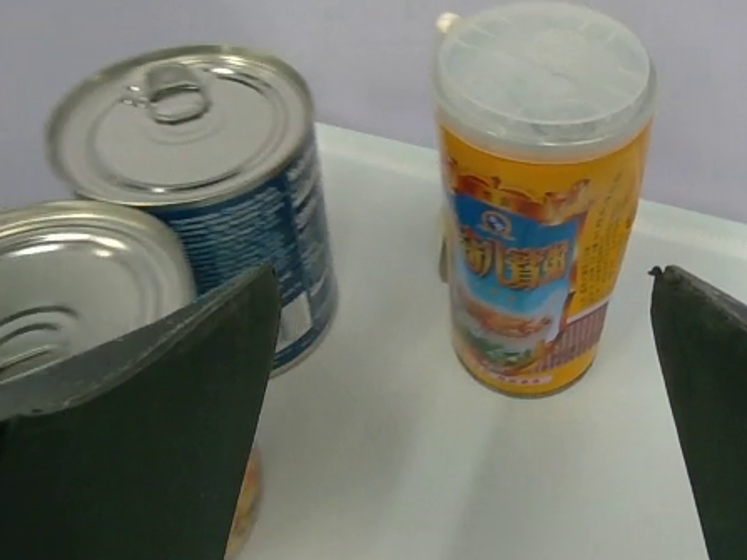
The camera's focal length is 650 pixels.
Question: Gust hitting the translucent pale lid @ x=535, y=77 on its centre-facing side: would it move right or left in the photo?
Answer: Right.

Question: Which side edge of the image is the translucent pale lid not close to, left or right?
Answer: Left.

